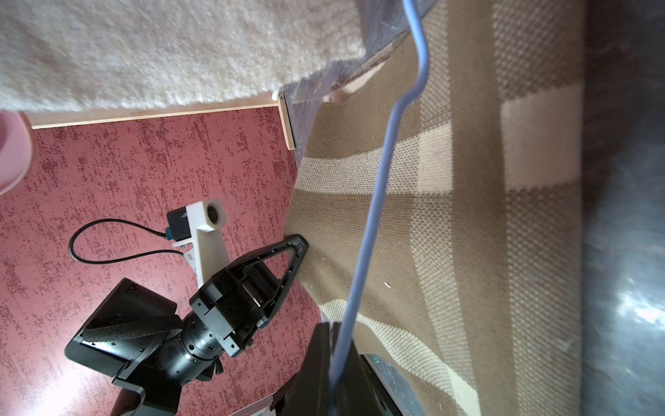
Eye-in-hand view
- Depth to the surface at <80, 14>, please. Give it in cm.
- About 10.0 centimeters.
- Distance of the surface at <184, 183> relative to the surface at <237, 320>? Give it in cm.
- About 43.8 centimeters.
- So how far away from us is the surface at <237, 320> in this picture? Give it in cm.
- About 21.8 centimeters.
